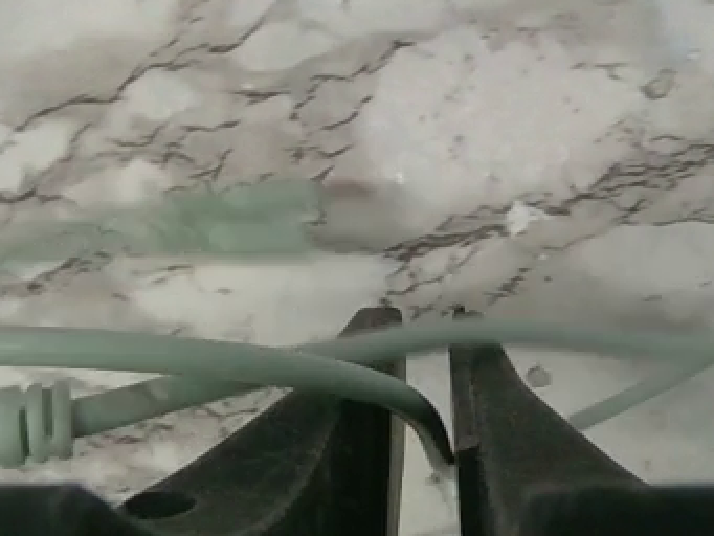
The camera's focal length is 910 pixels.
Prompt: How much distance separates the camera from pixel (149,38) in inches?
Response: Maybe 9.9 in.

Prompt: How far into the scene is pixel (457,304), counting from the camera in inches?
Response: Approximately 8.6 in.

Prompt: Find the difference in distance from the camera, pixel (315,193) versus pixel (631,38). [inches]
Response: Around 1.4 in deeper.

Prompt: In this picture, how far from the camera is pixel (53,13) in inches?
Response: 10.4 in.

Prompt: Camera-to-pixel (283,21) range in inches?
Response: The camera is 9.2 in from pixel (283,21).

